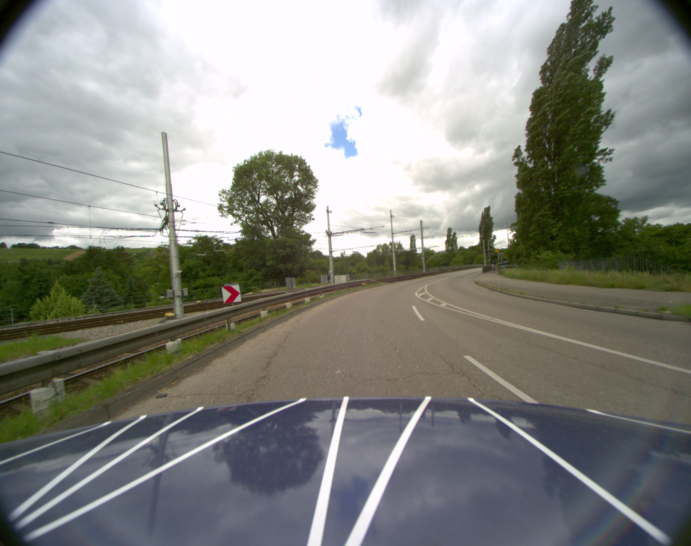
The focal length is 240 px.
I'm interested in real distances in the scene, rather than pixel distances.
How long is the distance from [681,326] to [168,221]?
2243 centimetres

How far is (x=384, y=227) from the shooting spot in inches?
1200

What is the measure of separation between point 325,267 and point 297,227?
9890mm

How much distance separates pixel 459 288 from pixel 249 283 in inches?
1387

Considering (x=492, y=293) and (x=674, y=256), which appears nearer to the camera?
(x=492, y=293)

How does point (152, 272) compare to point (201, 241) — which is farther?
point (152, 272)

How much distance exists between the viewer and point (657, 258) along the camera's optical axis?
19.8m

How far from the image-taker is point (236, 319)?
556 inches

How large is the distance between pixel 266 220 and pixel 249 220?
2925mm

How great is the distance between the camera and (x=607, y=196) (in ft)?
83.9

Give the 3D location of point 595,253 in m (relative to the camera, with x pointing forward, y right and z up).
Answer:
(26.74, 27.38, 2.46)

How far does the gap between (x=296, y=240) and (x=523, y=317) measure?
119 feet

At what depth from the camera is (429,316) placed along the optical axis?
8.19m

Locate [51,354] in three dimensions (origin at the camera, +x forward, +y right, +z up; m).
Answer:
(9.90, -12.04, -3.23)

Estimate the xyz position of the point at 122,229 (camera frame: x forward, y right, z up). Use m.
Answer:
(16.07, -14.85, 3.03)

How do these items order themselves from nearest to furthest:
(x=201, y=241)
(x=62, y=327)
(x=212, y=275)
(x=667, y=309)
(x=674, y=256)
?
(x=667, y=309) < (x=62, y=327) < (x=674, y=256) < (x=201, y=241) < (x=212, y=275)

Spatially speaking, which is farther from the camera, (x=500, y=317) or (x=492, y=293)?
(x=492, y=293)

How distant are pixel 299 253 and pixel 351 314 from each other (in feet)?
110

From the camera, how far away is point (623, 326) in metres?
6.42

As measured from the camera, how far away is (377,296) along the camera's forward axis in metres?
15.0

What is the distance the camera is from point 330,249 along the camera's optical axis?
34704 mm

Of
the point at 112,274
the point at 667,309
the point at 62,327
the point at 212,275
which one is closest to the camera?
the point at 667,309

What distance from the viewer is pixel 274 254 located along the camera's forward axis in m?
41.2
